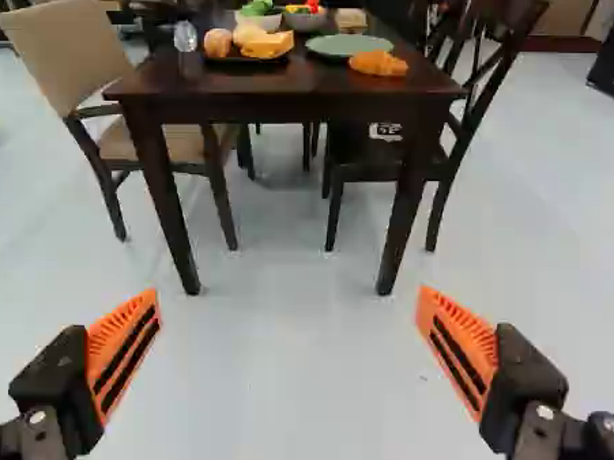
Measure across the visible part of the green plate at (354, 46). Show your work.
Real size ≈ 24.7 cm
Opposite edges: (307, 46), (392, 46)
Size in pixels = 392 - 307 = 85 px
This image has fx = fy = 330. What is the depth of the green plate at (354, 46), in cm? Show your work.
Distance = focal length * real size / size in pixels = 330 * 24.7 / 85 = 95.9 cm
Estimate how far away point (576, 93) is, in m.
2.777
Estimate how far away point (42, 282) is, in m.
1.188
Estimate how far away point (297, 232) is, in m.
1.390
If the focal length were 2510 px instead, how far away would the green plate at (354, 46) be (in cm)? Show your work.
Distance = focal length * real size / size in pixels = 2510 * 24.7 / 85 = 729.4 cm
